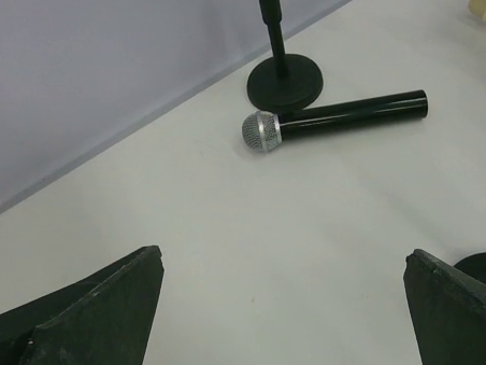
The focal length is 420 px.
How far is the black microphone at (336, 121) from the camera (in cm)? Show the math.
Actual size ~ 23.0 cm
Endpoints: (242, 134), (426, 110)
Size in the image = sqrt((426 - 242)**2 + (134 - 110)**2) = 186 px
Distance from the camera = focal length * actual size / size in the image = 420 * 23.0 / 186 = 51.9 cm
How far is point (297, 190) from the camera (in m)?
0.509
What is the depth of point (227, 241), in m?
0.488
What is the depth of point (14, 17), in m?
0.463
